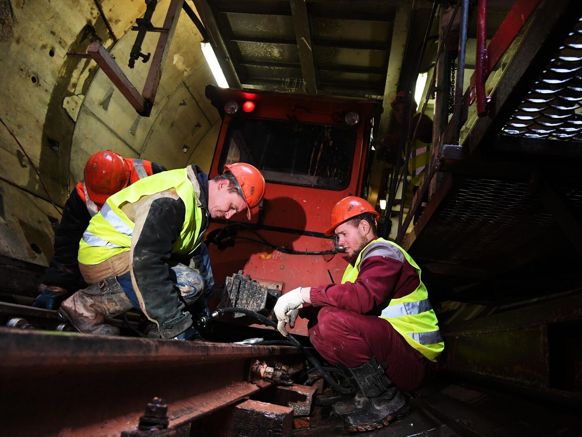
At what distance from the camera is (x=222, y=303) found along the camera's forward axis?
9.81 ft

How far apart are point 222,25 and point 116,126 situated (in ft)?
6.82

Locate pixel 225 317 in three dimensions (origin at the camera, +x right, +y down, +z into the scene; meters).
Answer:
(-0.52, 0.80, 2.99)

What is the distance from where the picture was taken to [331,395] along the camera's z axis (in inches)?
106

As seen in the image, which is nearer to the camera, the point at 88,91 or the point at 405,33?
the point at 405,33

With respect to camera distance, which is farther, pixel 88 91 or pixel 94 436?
pixel 88 91

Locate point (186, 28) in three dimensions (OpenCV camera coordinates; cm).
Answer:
(-144, -266, 522)

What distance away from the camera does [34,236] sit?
3.98 m

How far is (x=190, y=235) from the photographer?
248 cm

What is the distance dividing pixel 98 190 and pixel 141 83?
9.01 feet

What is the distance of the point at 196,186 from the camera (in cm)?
243

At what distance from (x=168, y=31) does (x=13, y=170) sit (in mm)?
2162

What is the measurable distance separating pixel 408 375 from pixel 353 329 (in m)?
0.46

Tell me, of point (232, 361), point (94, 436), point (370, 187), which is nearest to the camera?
point (94, 436)

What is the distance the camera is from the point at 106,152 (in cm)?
310

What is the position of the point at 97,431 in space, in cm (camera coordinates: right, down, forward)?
(-45, 50, 89)

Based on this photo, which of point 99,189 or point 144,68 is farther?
point 144,68

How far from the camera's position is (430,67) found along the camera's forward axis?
14.1 feet

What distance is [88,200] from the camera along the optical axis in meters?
3.10

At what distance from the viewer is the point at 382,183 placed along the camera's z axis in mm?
6865

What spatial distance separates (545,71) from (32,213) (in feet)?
15.4

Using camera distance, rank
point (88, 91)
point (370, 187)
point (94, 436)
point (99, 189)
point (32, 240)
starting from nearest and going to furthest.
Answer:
1. point (94, 436)
2. point (99, 189)
3. point (32, 240)
4. point (88, 91)
5. point (370, 187)

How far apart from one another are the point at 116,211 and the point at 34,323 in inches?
36.5
